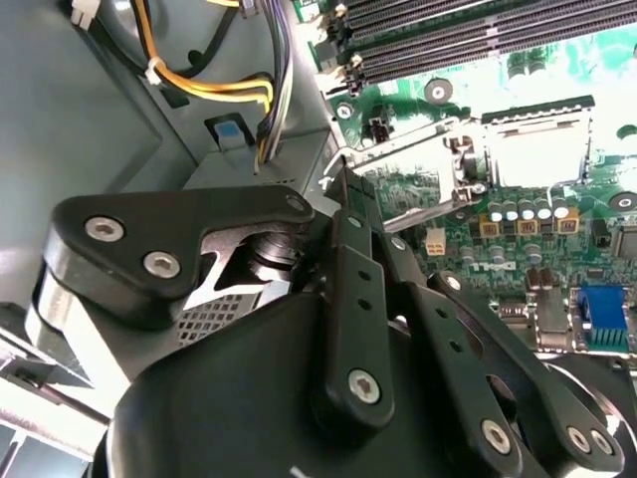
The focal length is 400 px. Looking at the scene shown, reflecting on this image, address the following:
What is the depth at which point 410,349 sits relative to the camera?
9.1 cm

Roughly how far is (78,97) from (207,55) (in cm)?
6.5

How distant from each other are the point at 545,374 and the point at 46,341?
0.117 metres

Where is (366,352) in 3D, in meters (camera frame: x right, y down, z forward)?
(0.009, 0.021, 0.073)

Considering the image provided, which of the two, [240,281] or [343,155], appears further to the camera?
[343,155]

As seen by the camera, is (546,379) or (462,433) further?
(546,379)

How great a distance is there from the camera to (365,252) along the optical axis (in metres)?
0.116

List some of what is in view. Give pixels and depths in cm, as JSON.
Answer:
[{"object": "socket", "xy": [536, 148], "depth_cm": 17.1}]

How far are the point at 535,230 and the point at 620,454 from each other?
5.38 inches

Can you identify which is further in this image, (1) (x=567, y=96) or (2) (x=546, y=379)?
(1) (x=567, y=96)

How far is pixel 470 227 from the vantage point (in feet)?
0.738

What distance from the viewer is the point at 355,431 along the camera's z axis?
0.061m

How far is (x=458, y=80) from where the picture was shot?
0.543 ft

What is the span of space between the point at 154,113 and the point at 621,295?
0.291 meters

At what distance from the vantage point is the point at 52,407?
0.152 metres

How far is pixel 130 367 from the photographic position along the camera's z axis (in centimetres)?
6.7

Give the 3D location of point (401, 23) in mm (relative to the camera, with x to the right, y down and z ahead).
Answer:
(32, -81, 149)

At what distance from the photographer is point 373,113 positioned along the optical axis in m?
0.181
